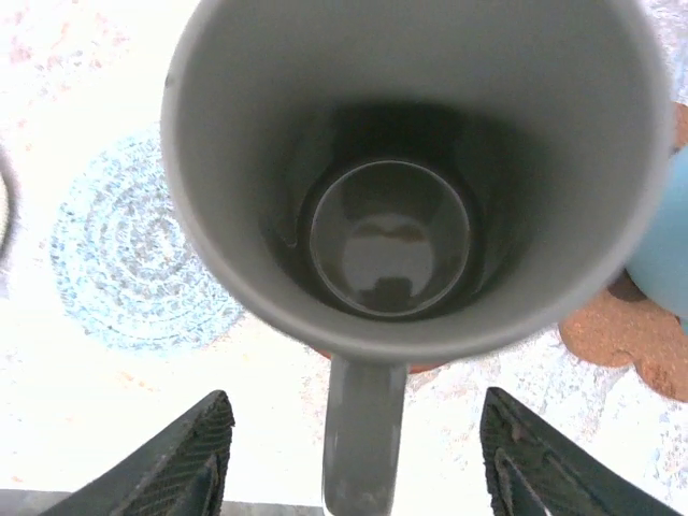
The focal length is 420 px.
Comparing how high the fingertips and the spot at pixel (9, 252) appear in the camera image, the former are lower.
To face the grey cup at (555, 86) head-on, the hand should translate 0.04 meters right and 0.07 meters up.
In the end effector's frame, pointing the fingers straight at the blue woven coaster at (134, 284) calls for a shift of 0.10 meters left and 0.02 meters down.
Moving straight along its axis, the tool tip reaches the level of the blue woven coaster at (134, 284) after 0.09 meters.
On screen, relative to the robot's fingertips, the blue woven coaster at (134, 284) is higher.
